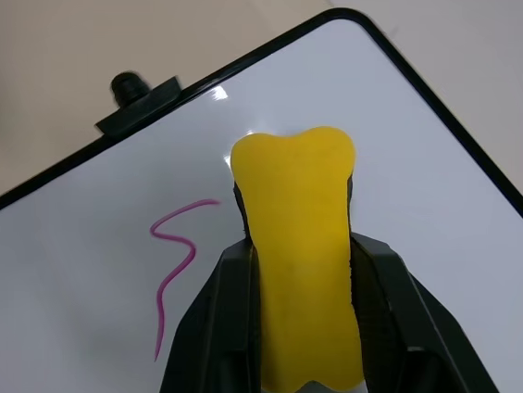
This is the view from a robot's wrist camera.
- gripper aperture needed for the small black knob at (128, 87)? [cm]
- 1.1 cm.
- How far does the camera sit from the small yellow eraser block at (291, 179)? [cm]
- 9.7 cm.
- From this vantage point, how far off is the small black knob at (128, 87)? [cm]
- 12.2 cm.
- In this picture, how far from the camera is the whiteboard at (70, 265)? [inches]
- 4.5 in.
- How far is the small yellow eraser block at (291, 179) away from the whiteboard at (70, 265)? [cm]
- 7.4 cm.
